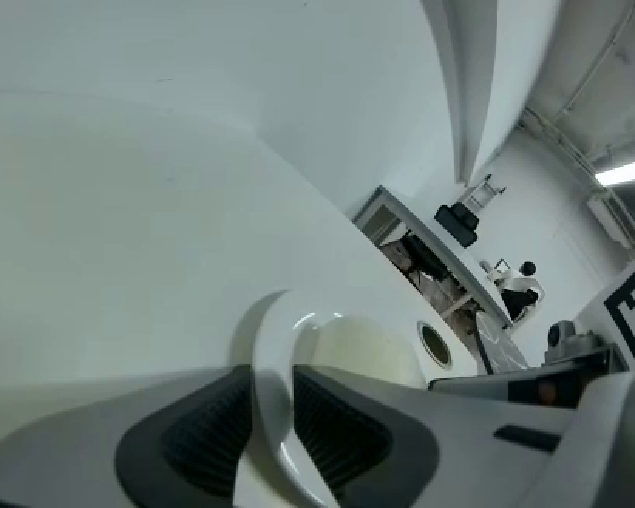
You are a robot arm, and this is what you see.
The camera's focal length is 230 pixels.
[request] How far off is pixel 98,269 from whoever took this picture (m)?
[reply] 0.089 m
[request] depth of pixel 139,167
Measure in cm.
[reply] 16.4 cm
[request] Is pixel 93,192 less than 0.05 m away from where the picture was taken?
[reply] No
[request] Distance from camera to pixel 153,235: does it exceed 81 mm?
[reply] Yes
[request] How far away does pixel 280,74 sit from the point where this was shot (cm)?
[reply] 40.2 cm
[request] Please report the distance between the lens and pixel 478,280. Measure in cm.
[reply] 109.3 cm
